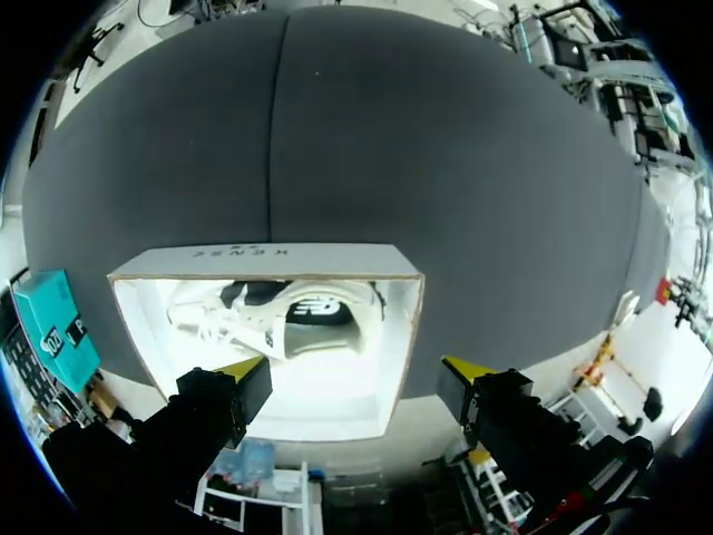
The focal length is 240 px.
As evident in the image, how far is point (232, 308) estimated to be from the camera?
222 mm

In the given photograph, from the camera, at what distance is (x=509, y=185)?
28.6 centimetres

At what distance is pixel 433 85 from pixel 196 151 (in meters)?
0.320

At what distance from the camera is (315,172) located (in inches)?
10.06

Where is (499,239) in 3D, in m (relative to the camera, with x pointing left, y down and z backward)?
(-0.222, -0.054, -0.317)

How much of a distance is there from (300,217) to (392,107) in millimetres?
180

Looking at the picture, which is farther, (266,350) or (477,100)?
(477,100)

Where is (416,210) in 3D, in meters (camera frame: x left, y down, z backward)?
(-0.075, -0.081, -0.287)

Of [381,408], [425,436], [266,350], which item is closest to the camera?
[266,350]

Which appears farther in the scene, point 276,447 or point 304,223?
point 276,447

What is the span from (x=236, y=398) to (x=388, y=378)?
0.920ft

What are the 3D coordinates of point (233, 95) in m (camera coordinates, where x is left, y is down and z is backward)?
(0.155, -0.223, -0.200)

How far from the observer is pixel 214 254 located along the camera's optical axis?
23.3 cm

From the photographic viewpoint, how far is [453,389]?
90mm

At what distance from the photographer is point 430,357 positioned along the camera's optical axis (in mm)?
387

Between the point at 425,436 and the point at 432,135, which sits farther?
the point at 425,436

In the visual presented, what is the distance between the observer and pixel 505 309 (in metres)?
0.372

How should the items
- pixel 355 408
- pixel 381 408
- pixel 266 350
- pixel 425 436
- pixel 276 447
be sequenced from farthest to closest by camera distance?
pixel 425 436
pixel 276 447
pixel 355 408
pixel 381 408
pixel 266 350

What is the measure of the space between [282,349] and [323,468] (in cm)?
288.6

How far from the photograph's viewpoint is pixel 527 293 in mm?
368

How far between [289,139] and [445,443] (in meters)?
3.018

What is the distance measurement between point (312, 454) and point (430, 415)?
1.254 m

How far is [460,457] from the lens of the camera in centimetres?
197.4
